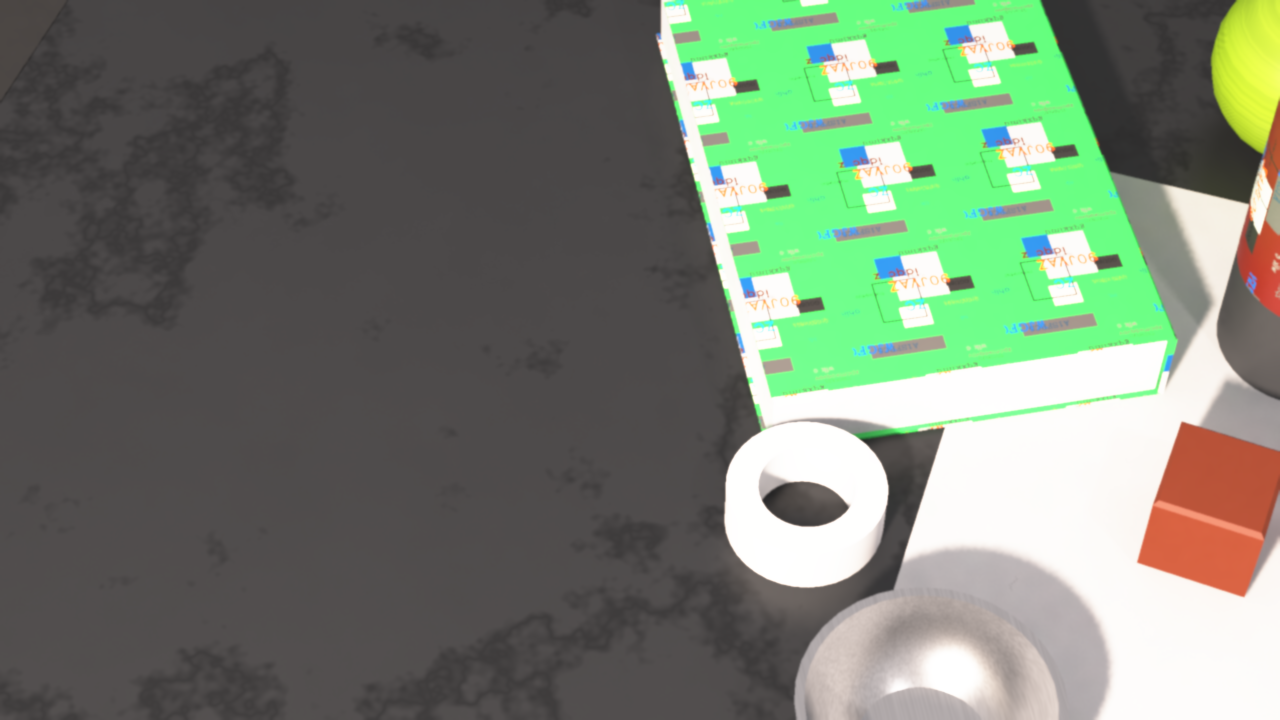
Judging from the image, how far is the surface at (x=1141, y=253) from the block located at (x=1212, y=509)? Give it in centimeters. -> 11.1 cm
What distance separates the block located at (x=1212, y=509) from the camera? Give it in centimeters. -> 79.5 cm
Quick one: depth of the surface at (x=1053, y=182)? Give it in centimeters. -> 88.7 cm
